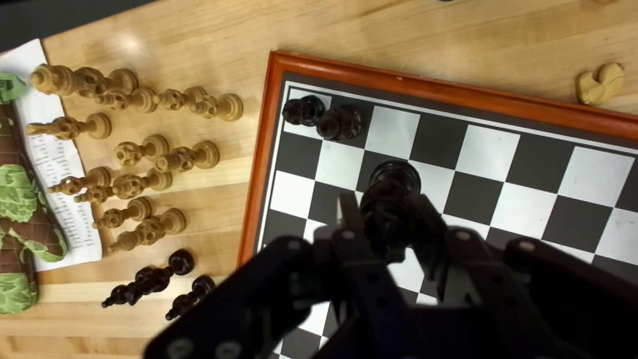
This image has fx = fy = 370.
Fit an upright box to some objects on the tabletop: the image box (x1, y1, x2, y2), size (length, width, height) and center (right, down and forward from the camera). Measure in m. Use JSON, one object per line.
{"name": "wooden chess piece", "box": [153, 89, 185, 110], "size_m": [0.016, 0.013, 0.066], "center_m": [-0.133, -0.078, 0.357]}
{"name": "wooden chess piece", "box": [189, 94, 243, 121], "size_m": [0.025, 0.020, 0.066], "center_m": [-0.093, -0.068, 0.348]}
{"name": "wooden chess piece", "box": [155, 141, 220, 173], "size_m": [0.027, 0.021, 0.077], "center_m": [-0.126, -0.020, 0.361]}
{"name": "wooden chess piece", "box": [109, 208, 186, 251], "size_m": [0.046, 0.026, 0.083], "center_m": [-0.183, 0.054, 0.388]}
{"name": "wooden chess piece", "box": [26, 113, 112, 140], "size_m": [0.028, 0.021, 0.085], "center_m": [-0.259, -0.055, 0.387]}

